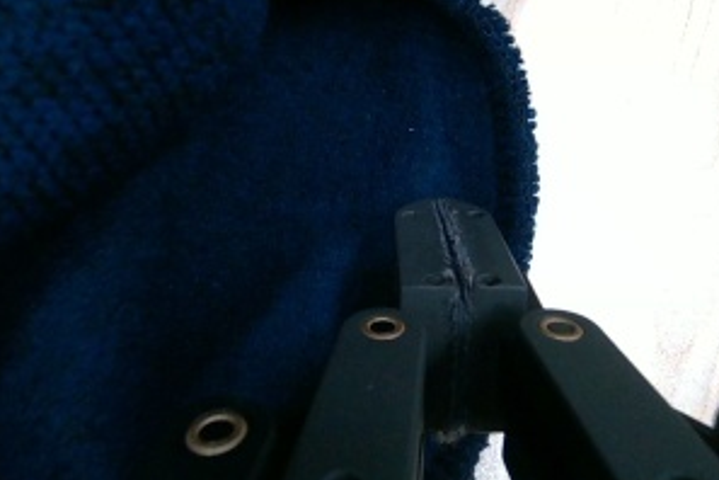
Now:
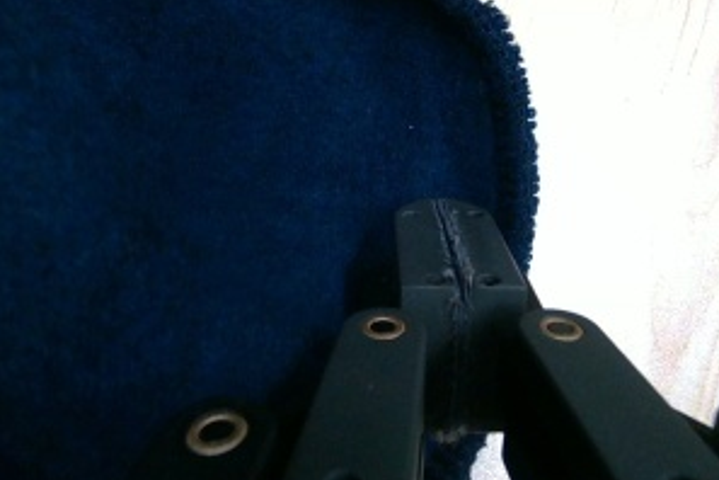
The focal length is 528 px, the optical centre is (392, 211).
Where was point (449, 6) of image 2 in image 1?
[451, 8]
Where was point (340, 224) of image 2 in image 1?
[341, 226]
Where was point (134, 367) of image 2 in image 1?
[136, 368]
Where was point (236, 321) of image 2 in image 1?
[237, 322]
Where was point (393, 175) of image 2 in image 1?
[394, 178]
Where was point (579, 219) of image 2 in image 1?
[582, 221]
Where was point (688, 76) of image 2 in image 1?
[691, 78]
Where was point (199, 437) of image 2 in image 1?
on the gripper
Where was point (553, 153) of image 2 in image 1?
[554, 156]
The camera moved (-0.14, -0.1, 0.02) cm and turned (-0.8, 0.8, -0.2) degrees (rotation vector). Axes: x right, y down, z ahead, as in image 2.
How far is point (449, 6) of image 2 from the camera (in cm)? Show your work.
In image 1: (451, 8)
Lens distortion: small
Without the rotation = (451, 8) rotated by (0.8, -0.8, 0.2) degrees = (445, 0)
Disparity in y = 0 - 6 = -6 px, too small to triangulate
Depth by eye ≈ 10.5 cm
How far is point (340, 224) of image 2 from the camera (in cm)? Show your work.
In image 1: (341, 226)
Lens distortion: small
Without the rotation = (341, 226) rotated by (0.8, -0.8, 0.2) degrees = (334, 218)
Disparity in x = 334 - 340 = -6 px, too small to triangulate
Depth by eye ≈ 9.7 cm
